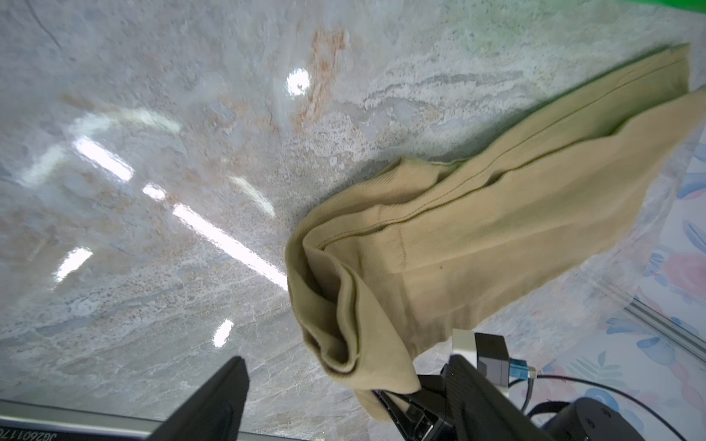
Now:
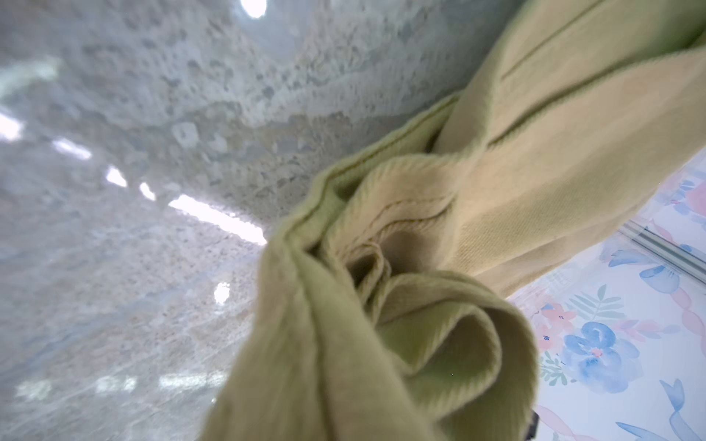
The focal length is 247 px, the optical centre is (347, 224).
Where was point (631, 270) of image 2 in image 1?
[628, 339]
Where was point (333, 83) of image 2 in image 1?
[388, 147]
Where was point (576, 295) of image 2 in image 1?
[577, 360]
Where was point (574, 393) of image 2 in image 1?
out of view
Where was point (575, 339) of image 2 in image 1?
hidden
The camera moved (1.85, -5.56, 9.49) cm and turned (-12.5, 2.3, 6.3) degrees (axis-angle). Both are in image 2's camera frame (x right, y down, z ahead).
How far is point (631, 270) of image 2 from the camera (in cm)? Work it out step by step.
Match in image 1: (628, 339)
Lens distortion: small, but non-square pixels can throw off triangulation
Depth ≈ 61.1 cm
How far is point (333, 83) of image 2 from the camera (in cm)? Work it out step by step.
Match in image 1: (388, 147)
Lens distortion: small, but non-square pixels can throw off triangulation
Depth ≈ 7.0 cm
